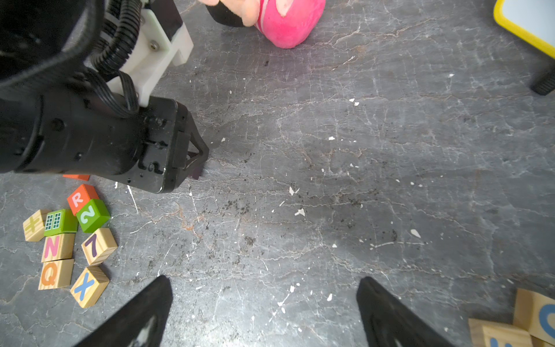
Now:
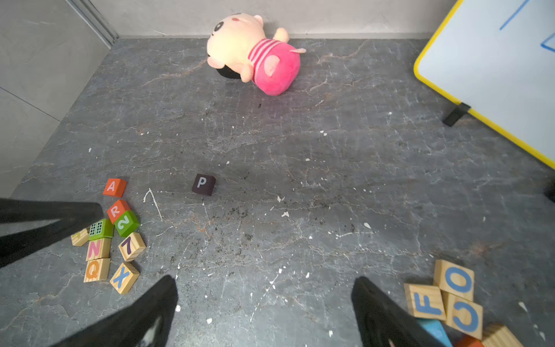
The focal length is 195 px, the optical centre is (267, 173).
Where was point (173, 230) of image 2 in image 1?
[152, 227]
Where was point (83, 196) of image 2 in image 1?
[41, 177]
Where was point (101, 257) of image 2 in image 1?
[59, 258]
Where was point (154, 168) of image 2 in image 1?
hidden
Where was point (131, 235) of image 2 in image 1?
[97, 232]
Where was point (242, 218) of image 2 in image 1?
[242, 215]
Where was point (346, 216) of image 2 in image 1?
[385, 219]
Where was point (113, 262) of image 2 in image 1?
[77, 264]
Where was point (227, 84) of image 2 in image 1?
[223, 34]
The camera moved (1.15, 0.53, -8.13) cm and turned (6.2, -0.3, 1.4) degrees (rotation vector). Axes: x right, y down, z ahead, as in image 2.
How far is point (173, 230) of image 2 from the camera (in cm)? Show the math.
Same point in image 1: (152, 227)
Lens distortion: small
Without the rotation = (152, 227) rotated by (-6.2, 0.3, -1.4) degrees = (151, 253)
Shift in y = 253 - 230 = 23 px
Pixels from centre = 253 - 173 = 80 px
Depth = (focal length * move down - pixels from centre * move ahead) / shift = (195 * 0.53 - 80 * (-8.13)) / 23 = (103.35 - (-650.4)) / 23 = 753.75 / 23 = 32.8 cm
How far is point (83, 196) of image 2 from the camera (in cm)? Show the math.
Same point in image 1: (41, 177)
Lens distortion: small
Without the rotation = (41, 177) rotated by (-6.2, 0.3, -1.4) degrees = (42, 204)
Shift in x = 42 - 83 = -41 px
Pixels from centre = 42 - 267 = -225 px
Depth = (focal length * move right - pixels from centre * move ahead) / shift = (195 * 1.15 - (-225) * (-8.13)) / (-41) = (224.25 - 1829.25) / (-41) = -1605 / (-41) = 39.1 cm
